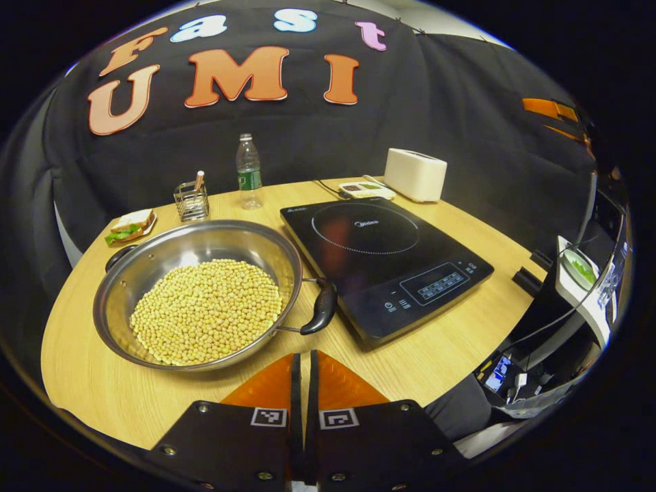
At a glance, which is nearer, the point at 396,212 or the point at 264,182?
the point at 396,212

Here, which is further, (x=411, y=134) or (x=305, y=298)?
(x=411, y=134)

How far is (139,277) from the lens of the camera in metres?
0.23

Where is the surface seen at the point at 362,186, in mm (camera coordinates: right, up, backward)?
(123, 234, -727)

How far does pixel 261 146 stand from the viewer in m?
0.73

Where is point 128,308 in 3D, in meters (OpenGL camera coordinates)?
(-0.257, -0.093, -0.183)

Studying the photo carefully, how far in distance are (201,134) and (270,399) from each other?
2.830 ft

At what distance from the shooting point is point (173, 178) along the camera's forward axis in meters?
0.65

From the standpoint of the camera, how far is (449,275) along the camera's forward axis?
0.27m

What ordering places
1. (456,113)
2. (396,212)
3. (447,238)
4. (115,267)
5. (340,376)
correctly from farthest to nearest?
1. (456,113)
2. (396,212)
3. (447,238)
4. (115,267)
5. (340,376)

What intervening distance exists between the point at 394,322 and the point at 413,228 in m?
0.24

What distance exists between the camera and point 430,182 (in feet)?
1.92

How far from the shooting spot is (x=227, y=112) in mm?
583

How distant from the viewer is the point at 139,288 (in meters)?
0.22

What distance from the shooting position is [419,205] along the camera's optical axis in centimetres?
63.8

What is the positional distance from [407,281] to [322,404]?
213 mm

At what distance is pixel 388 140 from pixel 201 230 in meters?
0.98
